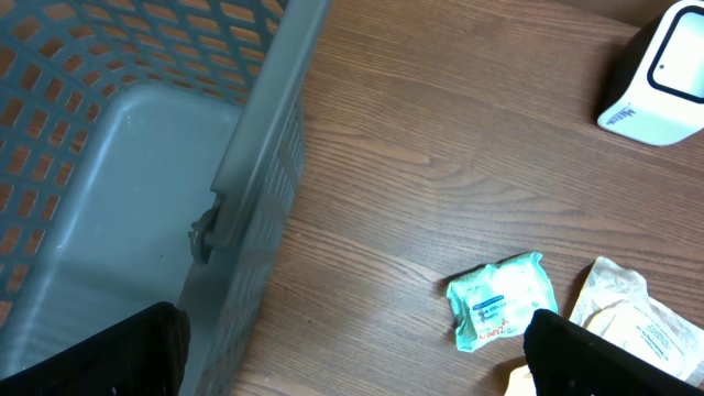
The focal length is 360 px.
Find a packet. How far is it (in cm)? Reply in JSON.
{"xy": [497, 295], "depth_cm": 36.6}
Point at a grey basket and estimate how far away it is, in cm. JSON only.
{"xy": [133, 73], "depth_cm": 37.7}
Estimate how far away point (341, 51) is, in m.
0.441
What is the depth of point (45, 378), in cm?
5.7
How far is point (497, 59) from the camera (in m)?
0.438
